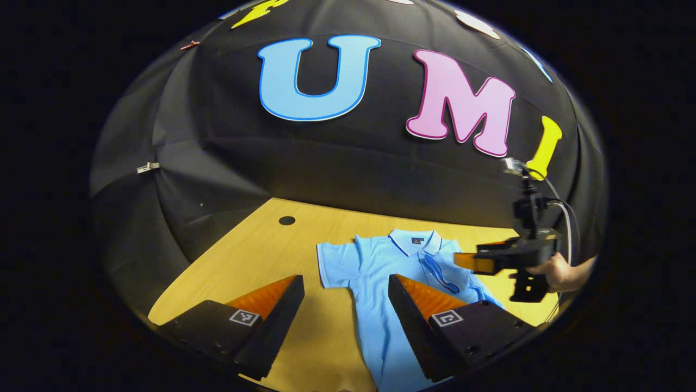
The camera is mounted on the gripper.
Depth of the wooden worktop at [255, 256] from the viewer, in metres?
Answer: approximately 0.358 meters
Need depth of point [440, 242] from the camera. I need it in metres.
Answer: approximately 0.449 meters
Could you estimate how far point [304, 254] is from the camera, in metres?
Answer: approximately 0.390 meters
